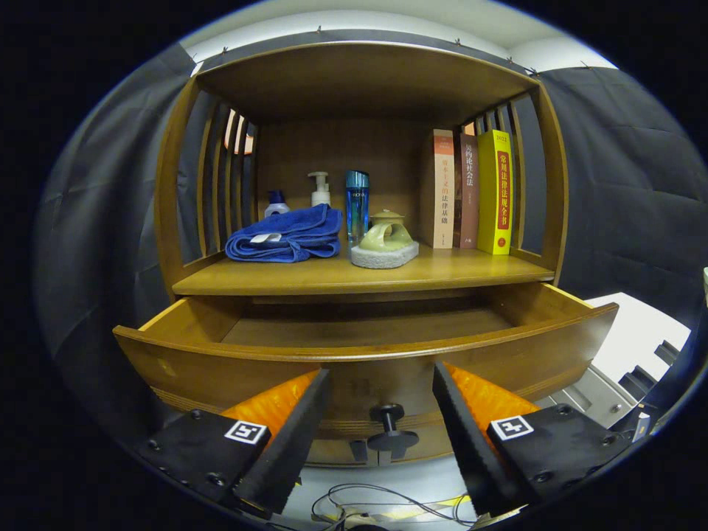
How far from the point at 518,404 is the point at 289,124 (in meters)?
0.739

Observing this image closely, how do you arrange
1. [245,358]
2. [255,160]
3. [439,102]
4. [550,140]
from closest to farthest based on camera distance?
[245,358] → [550,140] → [439,102] → [255,160]

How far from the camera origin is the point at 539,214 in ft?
2.575

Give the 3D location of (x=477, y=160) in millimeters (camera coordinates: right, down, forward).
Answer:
(253, -260, 415)

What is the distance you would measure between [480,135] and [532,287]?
366 mm

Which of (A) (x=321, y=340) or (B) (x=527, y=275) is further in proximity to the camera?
(A) (x=321, y=340)

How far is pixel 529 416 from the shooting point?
54 mm

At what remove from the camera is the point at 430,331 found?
37.7cm

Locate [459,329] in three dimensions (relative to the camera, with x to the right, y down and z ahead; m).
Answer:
(0.180, 0.126, 0.374)

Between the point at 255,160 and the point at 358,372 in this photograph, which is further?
the point at 255,160

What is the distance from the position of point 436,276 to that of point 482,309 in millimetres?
229

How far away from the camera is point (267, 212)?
1.852 ft

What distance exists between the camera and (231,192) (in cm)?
44.9

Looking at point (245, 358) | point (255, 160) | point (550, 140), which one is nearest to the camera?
point (245, 358)

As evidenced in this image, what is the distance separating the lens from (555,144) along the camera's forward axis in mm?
217

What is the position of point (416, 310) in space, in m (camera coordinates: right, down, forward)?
(0.122, 0.100, 0.455)

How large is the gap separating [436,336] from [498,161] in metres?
0.385

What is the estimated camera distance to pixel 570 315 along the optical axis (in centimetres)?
22.1

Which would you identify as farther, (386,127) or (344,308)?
(386,127)

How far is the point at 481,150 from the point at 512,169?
3.30 inches

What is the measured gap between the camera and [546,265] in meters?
0.293

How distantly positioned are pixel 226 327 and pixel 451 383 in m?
0.395

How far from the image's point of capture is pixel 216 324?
0.345 m
